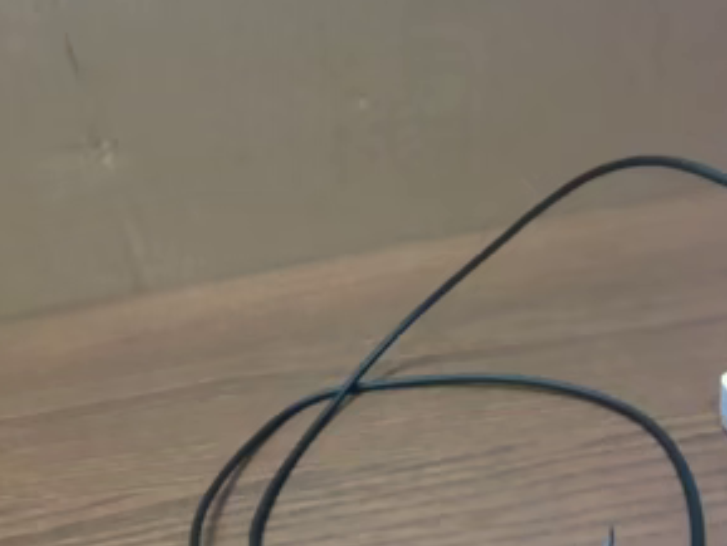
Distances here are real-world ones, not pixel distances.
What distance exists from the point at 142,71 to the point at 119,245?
5.48 inches

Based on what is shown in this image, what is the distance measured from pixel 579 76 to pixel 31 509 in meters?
0.456

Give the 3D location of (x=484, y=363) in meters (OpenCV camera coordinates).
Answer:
(0.064, 0.051, 0.478)

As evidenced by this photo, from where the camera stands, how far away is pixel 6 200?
24.01 inches

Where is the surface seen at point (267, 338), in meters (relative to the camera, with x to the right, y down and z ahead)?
(-0.065, 0.044, 0.545)

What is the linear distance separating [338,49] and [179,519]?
0.346m

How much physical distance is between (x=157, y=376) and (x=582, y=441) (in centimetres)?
26.2

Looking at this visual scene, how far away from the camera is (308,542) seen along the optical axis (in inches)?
14.45

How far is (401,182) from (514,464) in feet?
0.919

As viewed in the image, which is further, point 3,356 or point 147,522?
point 3,356

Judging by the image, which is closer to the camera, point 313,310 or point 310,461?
point 310,461

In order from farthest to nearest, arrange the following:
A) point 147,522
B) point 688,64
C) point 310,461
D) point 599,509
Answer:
point 688,64 > point 310,461 > point 147,522 > point 599,509

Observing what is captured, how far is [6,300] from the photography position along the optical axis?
2.113 feet

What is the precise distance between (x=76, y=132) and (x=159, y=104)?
0.068 meters

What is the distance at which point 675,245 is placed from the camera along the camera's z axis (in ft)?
1.871

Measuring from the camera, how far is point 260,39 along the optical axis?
577 mm

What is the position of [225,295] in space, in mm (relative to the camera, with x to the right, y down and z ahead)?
(-106, 17, 614)

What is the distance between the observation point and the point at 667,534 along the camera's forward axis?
1.141ft

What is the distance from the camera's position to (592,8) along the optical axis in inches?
23.09

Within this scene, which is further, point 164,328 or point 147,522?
point 164,328

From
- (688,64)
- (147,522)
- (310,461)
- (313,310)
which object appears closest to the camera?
(147,522)

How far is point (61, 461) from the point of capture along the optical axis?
1.468ft

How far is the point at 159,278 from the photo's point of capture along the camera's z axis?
0.645 m
